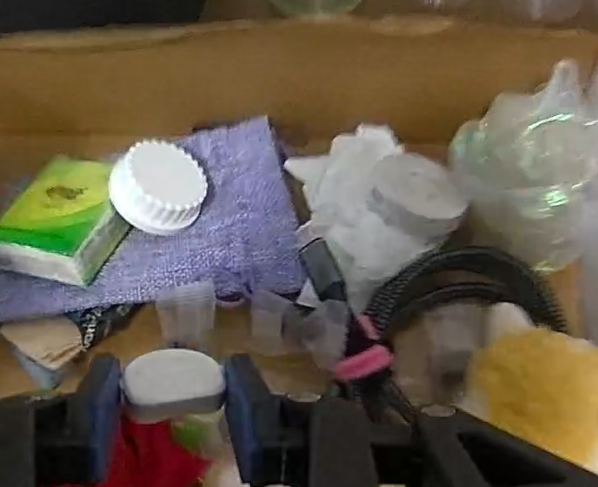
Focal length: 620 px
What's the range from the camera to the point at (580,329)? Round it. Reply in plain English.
In this image, the depth of the point at (580,329) is roughly 0.22 m.
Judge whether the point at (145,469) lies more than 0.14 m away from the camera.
yep
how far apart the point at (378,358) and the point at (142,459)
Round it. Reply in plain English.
The point at (378,358) and the point at (142,459) are 0.09 m apart.
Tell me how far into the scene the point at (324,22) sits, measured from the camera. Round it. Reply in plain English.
The camera sees the point at (324,22) at a depth of 0.24 m.
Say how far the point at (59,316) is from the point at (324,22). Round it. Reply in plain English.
The Euclidean distance from the point at (59,316) to the point at (324,22) measures 0.16 m.
